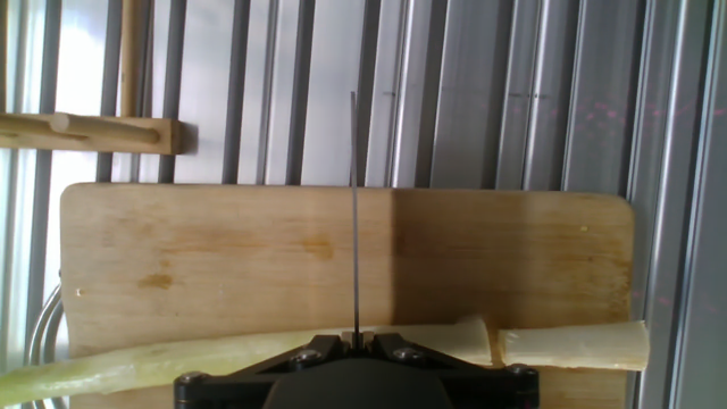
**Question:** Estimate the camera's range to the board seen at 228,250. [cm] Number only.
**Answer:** 30.4

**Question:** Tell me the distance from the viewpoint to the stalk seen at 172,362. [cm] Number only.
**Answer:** 29.4

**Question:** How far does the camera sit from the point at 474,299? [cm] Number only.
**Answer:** 29.7

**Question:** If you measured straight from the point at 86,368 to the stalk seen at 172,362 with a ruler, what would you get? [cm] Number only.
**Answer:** 5.2

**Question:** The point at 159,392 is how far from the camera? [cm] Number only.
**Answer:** 30.6

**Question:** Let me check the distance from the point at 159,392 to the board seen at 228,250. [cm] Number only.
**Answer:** 9.4

